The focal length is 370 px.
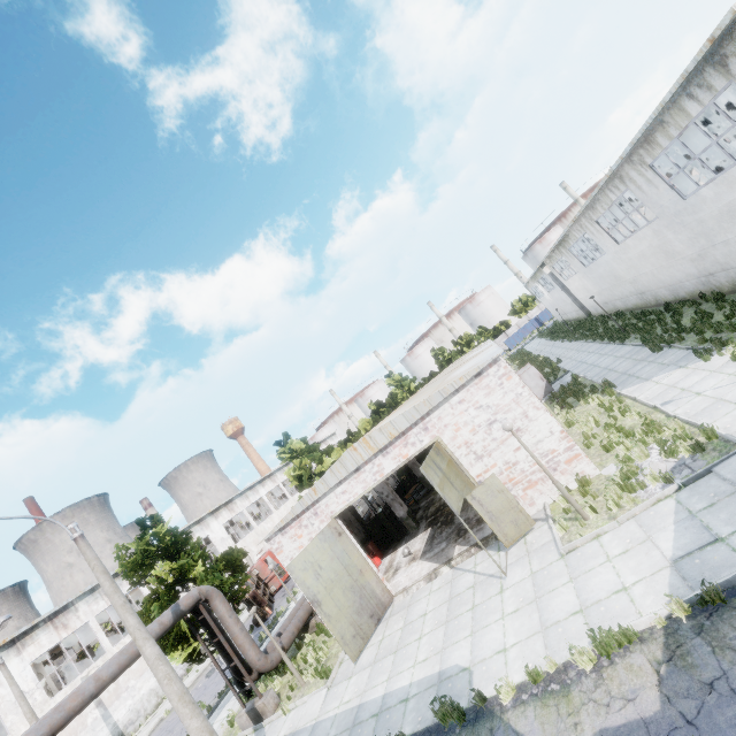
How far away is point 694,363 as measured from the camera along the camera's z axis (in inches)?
550

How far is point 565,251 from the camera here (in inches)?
1250

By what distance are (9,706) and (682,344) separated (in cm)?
4122

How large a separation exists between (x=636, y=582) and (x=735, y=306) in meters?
14.2

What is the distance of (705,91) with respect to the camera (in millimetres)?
11250

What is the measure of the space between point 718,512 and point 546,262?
3633 cm

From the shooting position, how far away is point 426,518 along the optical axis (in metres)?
20.4

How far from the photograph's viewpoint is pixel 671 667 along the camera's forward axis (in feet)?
18.6

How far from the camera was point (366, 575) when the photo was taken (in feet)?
47.4

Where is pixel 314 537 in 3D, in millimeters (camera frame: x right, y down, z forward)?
(-2050, 6504, 14109)

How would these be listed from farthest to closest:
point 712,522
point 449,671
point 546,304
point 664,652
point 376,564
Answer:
point 546,304 > point 376,564 > point 449,671 > point 712,522 > point 664,652

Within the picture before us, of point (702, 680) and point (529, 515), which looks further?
point (529, 515)

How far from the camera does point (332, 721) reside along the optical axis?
10648mm

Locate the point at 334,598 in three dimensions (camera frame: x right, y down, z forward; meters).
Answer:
(-1.22, 8.27, 13.20)

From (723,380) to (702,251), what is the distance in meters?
8.76

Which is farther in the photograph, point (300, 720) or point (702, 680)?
point (300, 720)

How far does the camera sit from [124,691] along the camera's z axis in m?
25.8

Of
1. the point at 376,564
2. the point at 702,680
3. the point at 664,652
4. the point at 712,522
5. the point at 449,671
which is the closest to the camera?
the point at 702,680

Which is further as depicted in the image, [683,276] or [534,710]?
[683,276]

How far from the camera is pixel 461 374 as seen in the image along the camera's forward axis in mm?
14125

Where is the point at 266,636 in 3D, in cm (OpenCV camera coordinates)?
(-621, 1638, 2245)

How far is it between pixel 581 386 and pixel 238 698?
21.6 m

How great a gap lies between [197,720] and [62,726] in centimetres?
388
